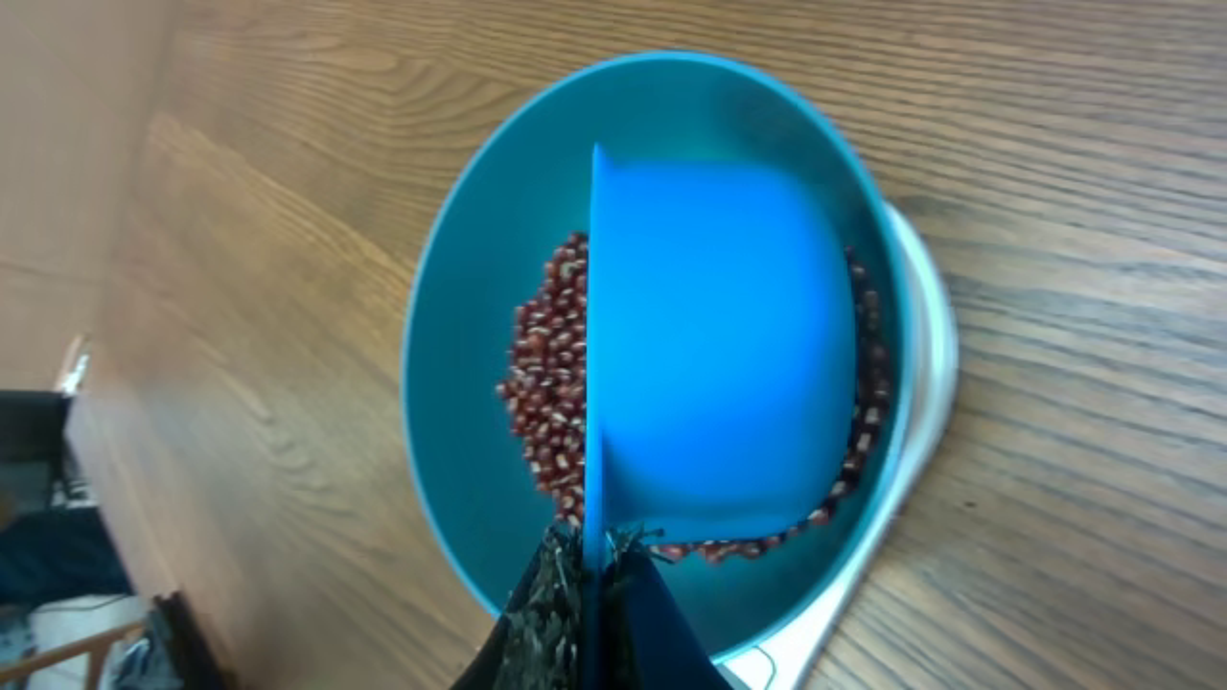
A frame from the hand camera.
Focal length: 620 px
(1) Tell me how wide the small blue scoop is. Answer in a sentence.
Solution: Measured across, the small blue scoop comes to 0.046 m.
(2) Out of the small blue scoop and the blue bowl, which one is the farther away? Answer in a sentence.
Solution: Of the pair the small blue scoop and the blue bowl, the one farther out is the blue bowl.
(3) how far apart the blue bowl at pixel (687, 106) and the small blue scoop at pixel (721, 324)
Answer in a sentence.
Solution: The vector from the blue bowl at pixel (687, 106) to the small blue scoop at pixel (721, 324) has a length of 0.106 m.
